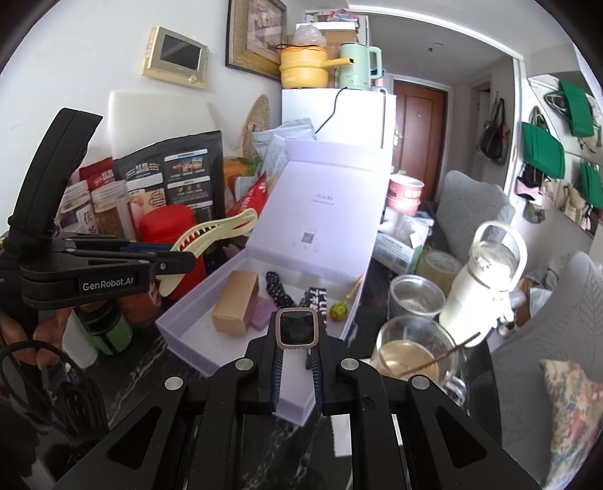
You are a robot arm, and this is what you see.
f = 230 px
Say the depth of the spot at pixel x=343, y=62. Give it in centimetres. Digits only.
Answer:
65.5
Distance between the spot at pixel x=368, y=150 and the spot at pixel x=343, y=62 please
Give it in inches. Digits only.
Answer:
24.3
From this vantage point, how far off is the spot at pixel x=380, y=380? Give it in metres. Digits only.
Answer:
0.064
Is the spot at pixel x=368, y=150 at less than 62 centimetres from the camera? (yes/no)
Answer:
Yes
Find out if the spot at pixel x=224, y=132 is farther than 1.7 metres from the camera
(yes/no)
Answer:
No
